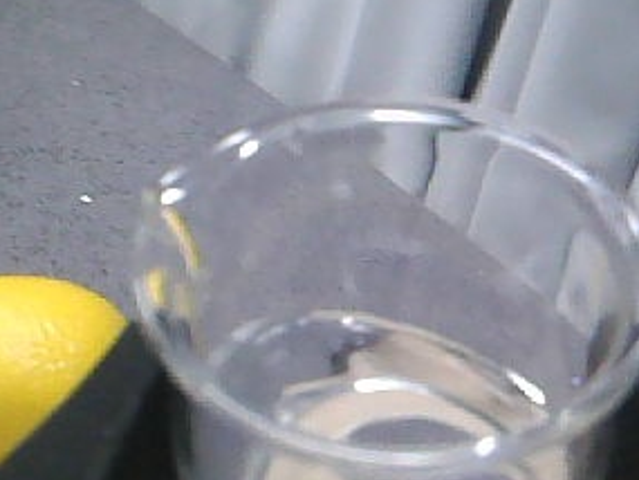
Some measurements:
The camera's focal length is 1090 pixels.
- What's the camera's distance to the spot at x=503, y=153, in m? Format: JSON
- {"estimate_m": 0.114}
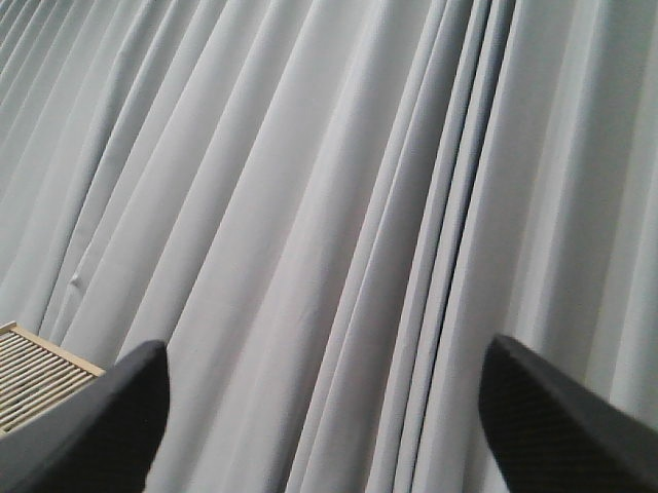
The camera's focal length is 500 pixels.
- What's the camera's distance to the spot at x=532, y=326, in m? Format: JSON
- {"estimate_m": 0.627}
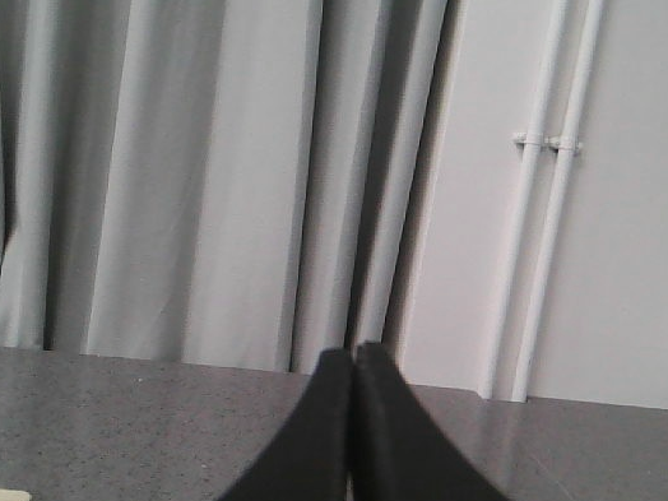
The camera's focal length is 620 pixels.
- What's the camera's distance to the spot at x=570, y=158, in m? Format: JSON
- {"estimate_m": 0.782}
